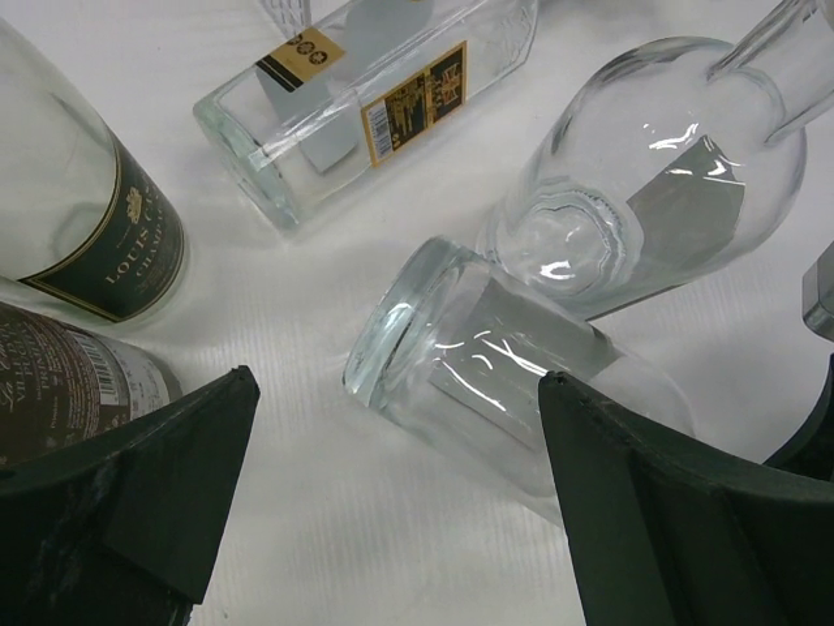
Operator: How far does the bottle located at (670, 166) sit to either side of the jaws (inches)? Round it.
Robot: My estimate is 4 in right.
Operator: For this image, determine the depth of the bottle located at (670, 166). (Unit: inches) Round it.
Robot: It's about 7 in away.
